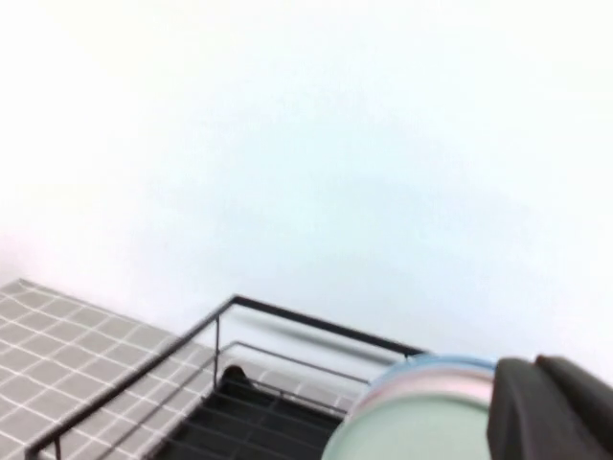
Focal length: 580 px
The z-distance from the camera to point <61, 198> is 72.9cm.
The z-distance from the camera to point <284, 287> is 65.1cm.
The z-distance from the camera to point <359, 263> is 60.6cm.
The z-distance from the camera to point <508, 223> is 53.7cm.
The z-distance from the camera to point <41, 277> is 78.8cm.
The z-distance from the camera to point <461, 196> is 54.5cm.
